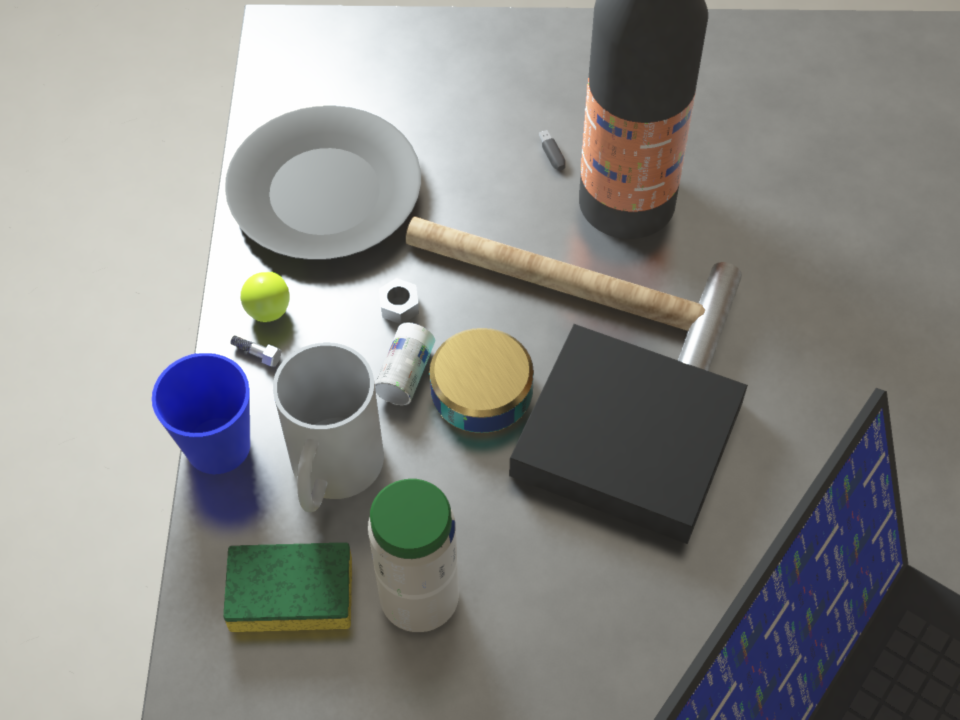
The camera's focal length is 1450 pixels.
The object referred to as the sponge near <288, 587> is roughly 9.4 centimeters long.
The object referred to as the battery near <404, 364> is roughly 6.7 centimeters long.
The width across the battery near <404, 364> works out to 3.2 centimeters.
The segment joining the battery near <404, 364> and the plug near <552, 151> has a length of 27.4 centimeters.
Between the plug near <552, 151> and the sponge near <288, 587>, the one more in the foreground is the sponge.
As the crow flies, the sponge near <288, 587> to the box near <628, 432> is 29.2 centimeters.
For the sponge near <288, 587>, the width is 6.5 centimeters.
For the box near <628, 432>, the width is 15.1 centimeters.
